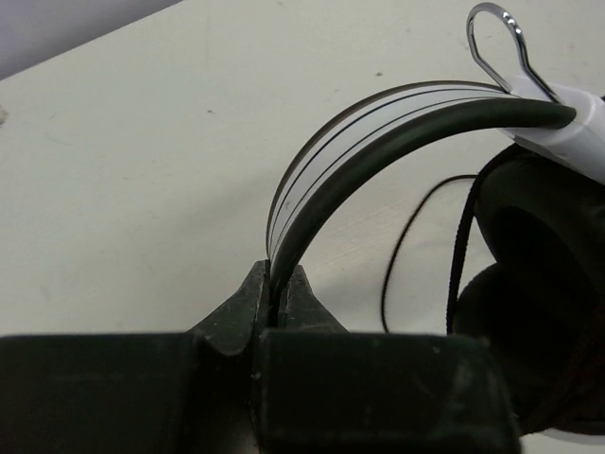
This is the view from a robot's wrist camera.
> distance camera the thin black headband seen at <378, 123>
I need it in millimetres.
120 mm.
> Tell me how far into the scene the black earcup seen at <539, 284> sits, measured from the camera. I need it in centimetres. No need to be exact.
16 cm.
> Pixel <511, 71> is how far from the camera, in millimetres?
436 mm.
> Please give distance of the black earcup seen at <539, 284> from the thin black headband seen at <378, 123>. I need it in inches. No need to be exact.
4 in.
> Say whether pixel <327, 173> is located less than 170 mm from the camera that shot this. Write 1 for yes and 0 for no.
1
